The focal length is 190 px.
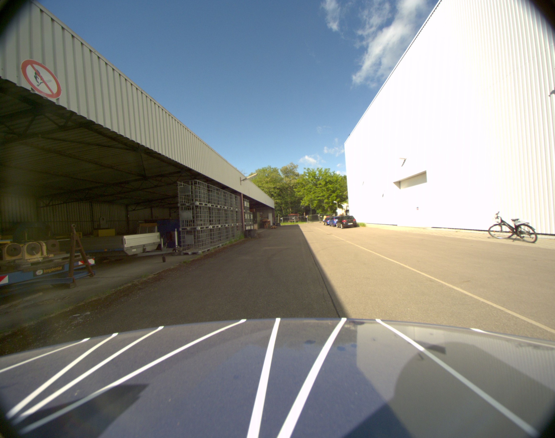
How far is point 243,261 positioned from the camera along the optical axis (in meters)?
8.03

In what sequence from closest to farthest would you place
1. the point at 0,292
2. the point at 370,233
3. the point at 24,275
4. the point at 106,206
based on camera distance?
the point at 0,292
the point at 24,275
the point at 370,233
the point at 106,206

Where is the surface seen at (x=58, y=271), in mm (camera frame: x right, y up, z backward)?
(-4953, -1131, -4380)

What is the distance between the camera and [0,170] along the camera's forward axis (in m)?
9.33

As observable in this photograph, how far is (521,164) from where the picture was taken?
8.46m

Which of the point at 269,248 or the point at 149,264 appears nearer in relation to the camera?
the point at 149,264

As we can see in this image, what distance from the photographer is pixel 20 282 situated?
3.79m

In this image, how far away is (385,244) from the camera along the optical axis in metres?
10.6

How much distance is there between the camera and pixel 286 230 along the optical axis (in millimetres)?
25213

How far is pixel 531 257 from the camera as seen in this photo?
587cm

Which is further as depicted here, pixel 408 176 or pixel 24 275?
pixel 408 176

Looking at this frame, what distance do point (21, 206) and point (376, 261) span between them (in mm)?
22409

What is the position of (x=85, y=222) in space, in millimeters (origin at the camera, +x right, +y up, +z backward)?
(-17268, -99, -17442)

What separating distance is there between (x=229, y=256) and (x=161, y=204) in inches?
830

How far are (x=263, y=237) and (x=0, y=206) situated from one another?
17488 millimetres

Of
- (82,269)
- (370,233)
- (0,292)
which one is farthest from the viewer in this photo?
(370,233)

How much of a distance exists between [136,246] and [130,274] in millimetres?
1111

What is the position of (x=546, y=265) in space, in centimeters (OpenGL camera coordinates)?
(705, -118, -513)

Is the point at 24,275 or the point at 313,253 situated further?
the point at 313,253

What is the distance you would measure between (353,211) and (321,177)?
21.6 metres

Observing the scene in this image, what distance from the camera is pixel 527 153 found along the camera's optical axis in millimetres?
8208

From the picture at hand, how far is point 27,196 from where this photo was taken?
13712 millimetres

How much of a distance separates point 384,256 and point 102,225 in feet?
67.3
